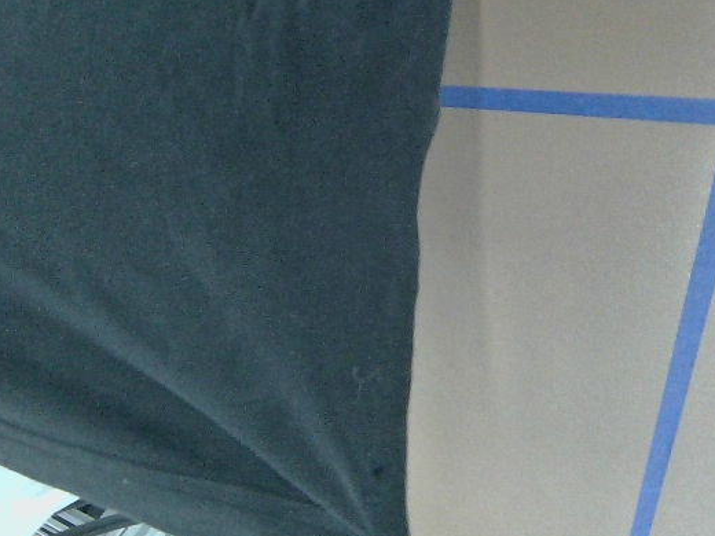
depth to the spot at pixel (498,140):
27.7 cm
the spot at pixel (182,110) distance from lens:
25.1 cm
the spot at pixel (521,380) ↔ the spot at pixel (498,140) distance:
13.8 cm
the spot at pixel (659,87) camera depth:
23.9 cm
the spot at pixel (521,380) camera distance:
34.7 cm
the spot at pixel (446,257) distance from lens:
32.6 cm
